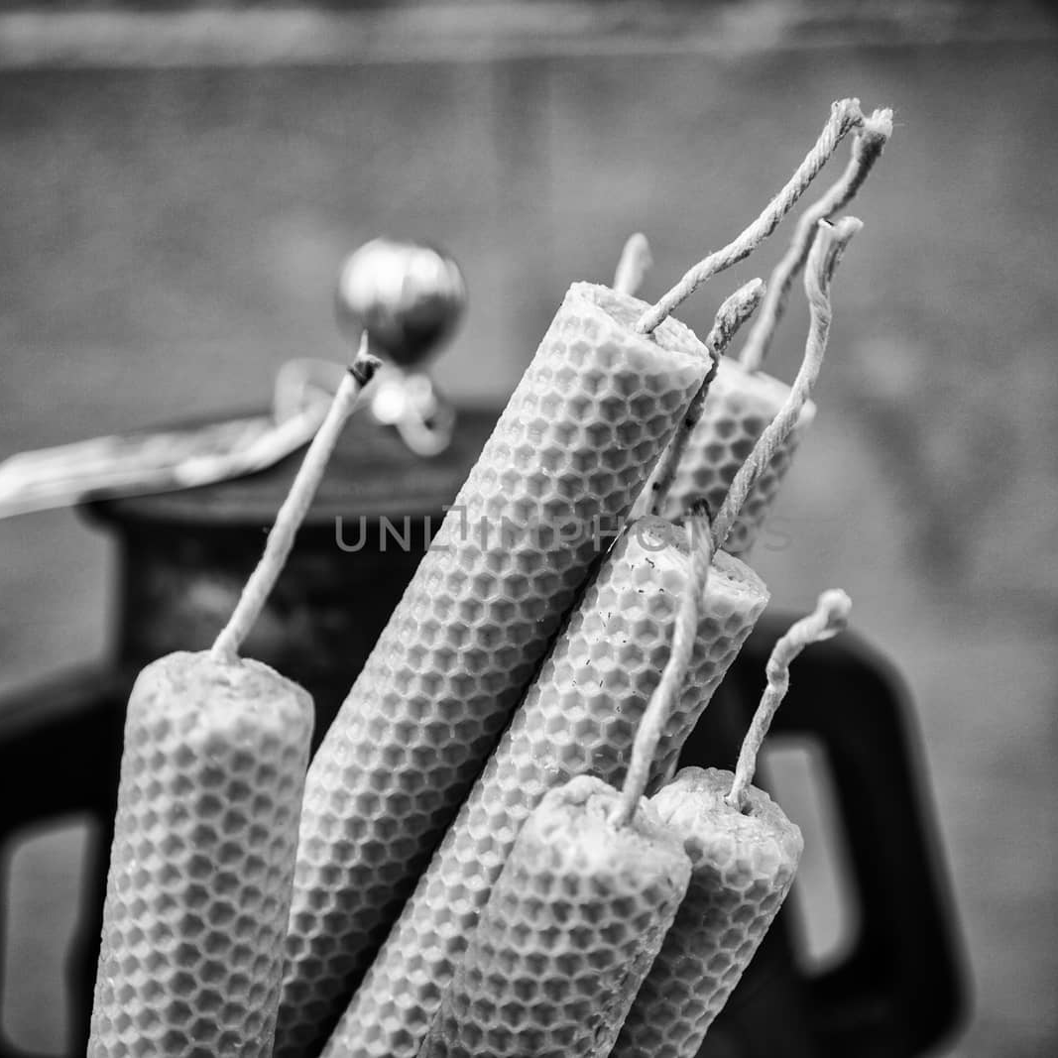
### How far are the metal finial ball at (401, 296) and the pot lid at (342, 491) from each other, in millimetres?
Roughly 63 mm.

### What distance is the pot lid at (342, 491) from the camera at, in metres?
0.346 m or so.

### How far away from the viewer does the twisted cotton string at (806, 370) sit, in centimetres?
Depth: 24.1 cm.

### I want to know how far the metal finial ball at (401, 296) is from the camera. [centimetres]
Somewhere near 38.6 cm.

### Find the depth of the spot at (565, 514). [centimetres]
Close to 24.9 cm.

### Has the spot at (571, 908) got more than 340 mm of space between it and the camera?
Nope.

